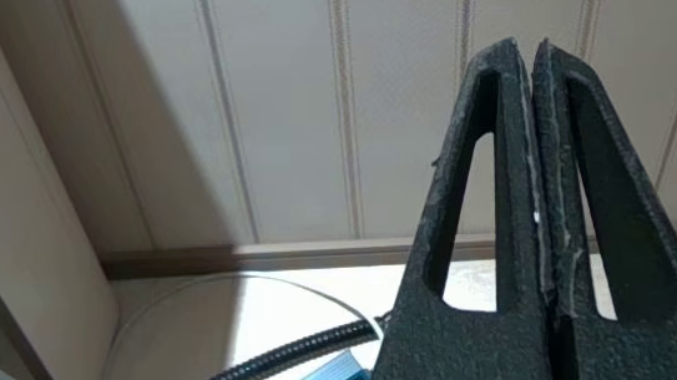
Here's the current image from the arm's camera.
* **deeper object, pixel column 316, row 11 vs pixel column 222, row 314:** Pixel column 222, row 314
